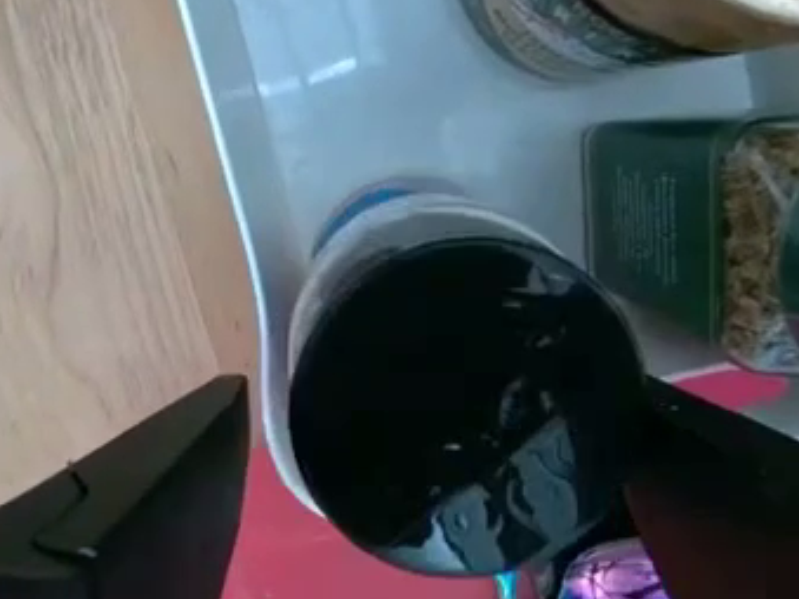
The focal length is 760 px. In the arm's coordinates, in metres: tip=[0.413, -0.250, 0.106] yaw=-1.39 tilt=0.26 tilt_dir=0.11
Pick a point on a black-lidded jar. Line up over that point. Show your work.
Black-lidded jar: pixel (458, 399)
Spot straight below the gripper: (427, 405)
Gap right in the picture ≈ 0.002 m
Gap up in the picture ≈ 0.006 m
Picture right, in the arm's axes = (cos(yaw), sin(yaw)) = (cos(-1.39), sin(-1.39)) = (0.180, -0.984)
Picture up, in the arm's axes = (-sin(yaw), cos(yaw)) = (0.984, 0.180)
Move = gap right × picture right + gap up × picture up = 0.002 × (0.180, -0.984) + 0.006 × (0.984, 0.180) = (0.006, -0.001) m
Target = tip + move = (0.413, -0.250) + (0.006, -0.001) = (0.419, -0.251) m
Distance to move = √(0.006² + (-0.001)²) = 0.006 m
Lined up before the move (within 0.02 m)? 0.006 < 0.02, so yes
